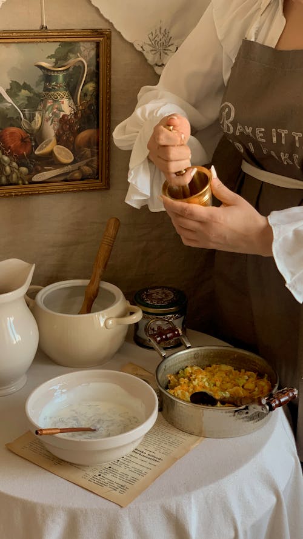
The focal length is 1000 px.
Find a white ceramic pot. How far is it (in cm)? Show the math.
Position in the image: (78, 328)
Edges: (34, 317), (137, 321)
Apparent span = sqrt((137 - 34)^2 + (321 - 317)^2) = 103 px
Physical span: about 21.2 cm
Depth = focal length * physical span / apparent span = 1000 * 21.2 / 103 = 205.8 cm
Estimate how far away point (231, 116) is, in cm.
201.4
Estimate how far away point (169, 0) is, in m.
2.190
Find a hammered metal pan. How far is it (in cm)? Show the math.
Position in the image: (211, 414)
Edges: (156, 371), (286, 403)
Apparent span = sqrt((286 - 156)^2 + (403 - 371)^2) = 134 px
Physical span: about 24.8 cm
Depth = focal length * physical span / apparent span = 1000 * 24.8 / 134 = 185.1 cm
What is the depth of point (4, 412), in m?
1.929
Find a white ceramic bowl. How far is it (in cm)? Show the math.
Position in the image: (93, 409)
Edges: (26, 416), (156, 411)
Apparent span = sqrt((156 - 26)^2 + (416 - 411)^2) = 130 px
Physical span: about 24.0 cm
Depth = focal length * physical span / apparent span = 1000 * 24.0 / 130 = 184.6 cm
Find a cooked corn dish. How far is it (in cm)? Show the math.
Position in the image: (218, 382)
Edges: (168, 381), (270, 384)
Apparent span = sqrt((270 - 168)^2 + (384 - 381)^2) = 102 px
Physical span: about 19.9 cm
Depth = focal length * physical span / apparent span = 1000 * 19.9 / 102 = 195.1 cm
